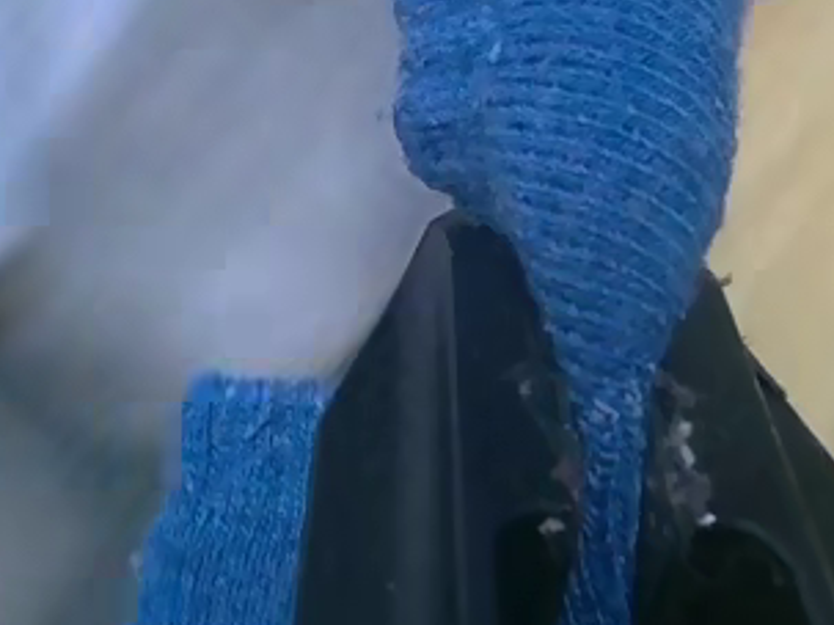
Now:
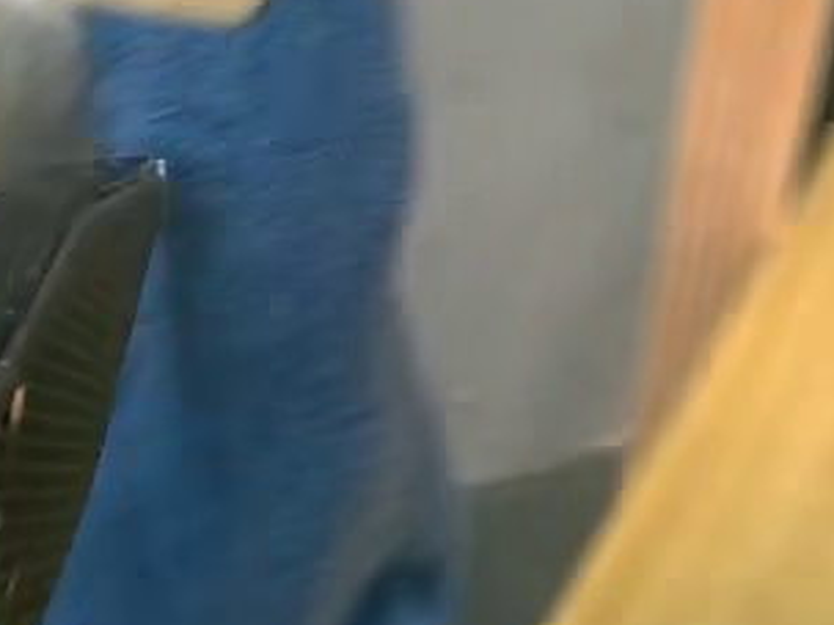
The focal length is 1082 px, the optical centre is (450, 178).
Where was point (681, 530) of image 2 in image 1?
hidden
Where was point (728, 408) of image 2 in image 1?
hidden
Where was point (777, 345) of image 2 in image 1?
hidden
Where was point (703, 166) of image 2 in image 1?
out of view
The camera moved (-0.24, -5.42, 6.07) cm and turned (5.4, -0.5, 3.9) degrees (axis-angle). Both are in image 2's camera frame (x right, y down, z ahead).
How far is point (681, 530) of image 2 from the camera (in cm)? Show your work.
In image 1: hidden, so can't triangulate
Depth ≈ 30.3 cm
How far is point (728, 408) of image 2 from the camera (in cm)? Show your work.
In image 1: hidden, so can't triangulate
Depth ≈ 33.8 cm
